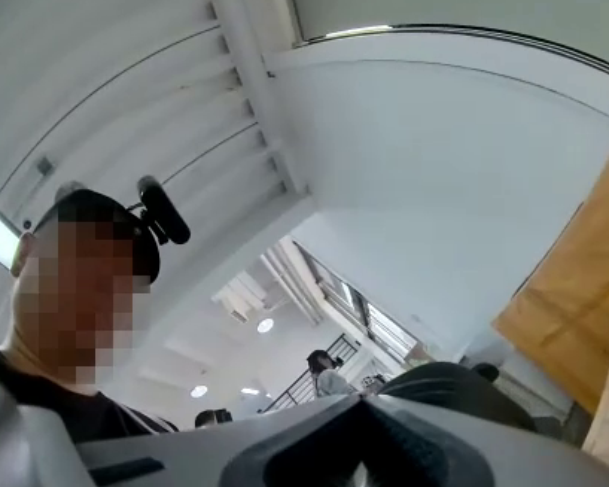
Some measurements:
From where this photo was taken, how far away is the surface at <212, 204>? Use a full sentence. -> The photo places the surface at <212, 204> at a depth of 5.7 ft.
Check whether the distance from the camera to the surface at <508, 349> is below 2 ft. -> no
Distance of the surface at <246, 154> from the lens? Use a full sentence. -> The camera sees the surface at <246, 154> at a depth of 5.6 ft.
How far off is the surface at <197, 130> from whoever took this picture? Tell me briefly. -> The depth of the surface at <197, 130> is 4.7 ft.
is the surface at <179, 346> behind the surface at <410, 137> depth-wise -> yes
Estimate the distance from the camera to the surface at <416, 149>. Tell me briefly. -> The surface at <416, 149> sits 2.7 ft from the camera.
Calculate the distance from the surface at <508, 349> to the surface at <246, 154>. Use a full sentence. -> In the real scene, the surface at <508, 349> and the surface at <246, 154> are separated by 7.2 ft, point to point.
